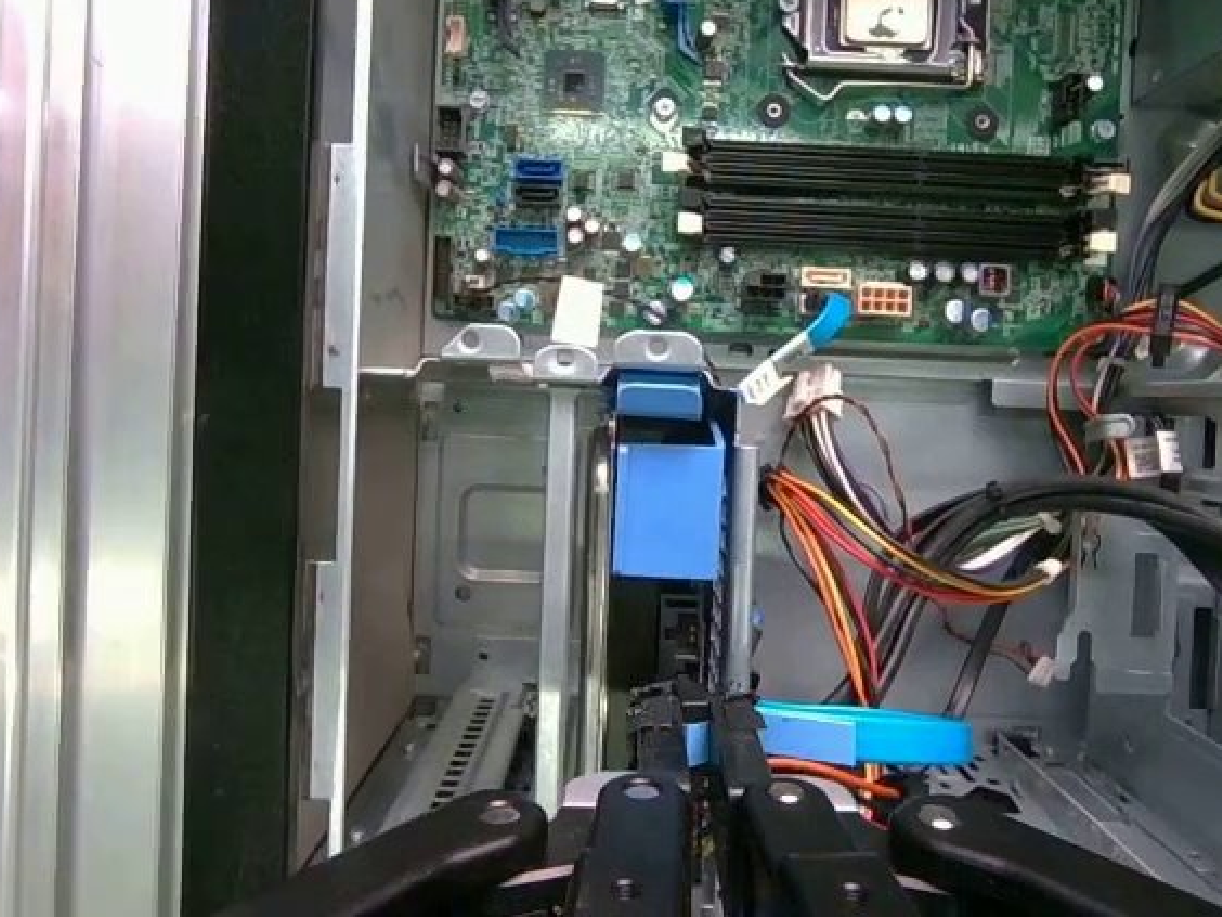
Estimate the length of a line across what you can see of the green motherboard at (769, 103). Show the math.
Physical size ≈ 24.4 cm
Endpoints: (438, 94), (1118, 114)
Apparent size = √((1118 − 438)² + (114 − 94)²) = 680 px
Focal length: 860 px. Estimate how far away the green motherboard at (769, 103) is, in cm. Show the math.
Depth = focal length × physical size ÷ apparent size = 860 × 24.4 ÷ 680 = 30.9 cm
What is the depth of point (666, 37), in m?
0.303
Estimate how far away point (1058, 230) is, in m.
0.298
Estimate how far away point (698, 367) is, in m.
0.164
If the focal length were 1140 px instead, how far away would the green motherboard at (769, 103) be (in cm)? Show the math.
Depth = focal length × physical size ÷ apparent size = 1140 × 24.4 ÷ 680 = 40.9 cm
